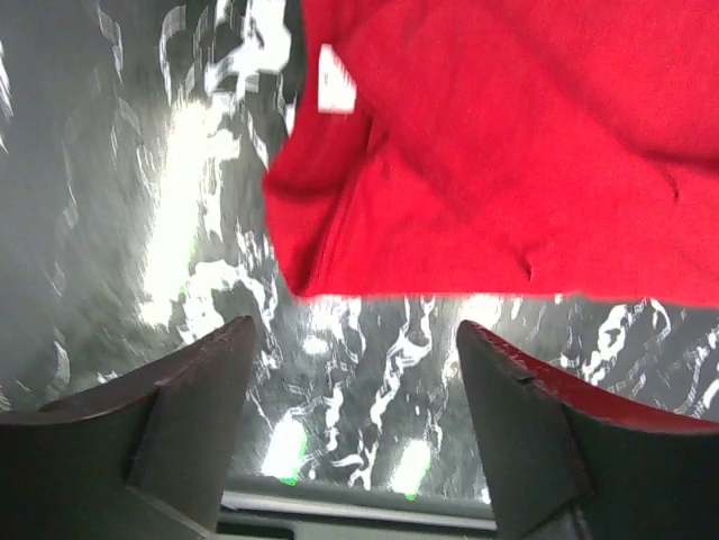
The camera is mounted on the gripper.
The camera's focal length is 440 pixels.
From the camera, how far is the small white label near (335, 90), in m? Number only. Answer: 0.234
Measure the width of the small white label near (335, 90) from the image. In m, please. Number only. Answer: 0.017
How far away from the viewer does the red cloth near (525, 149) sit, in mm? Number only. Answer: 264
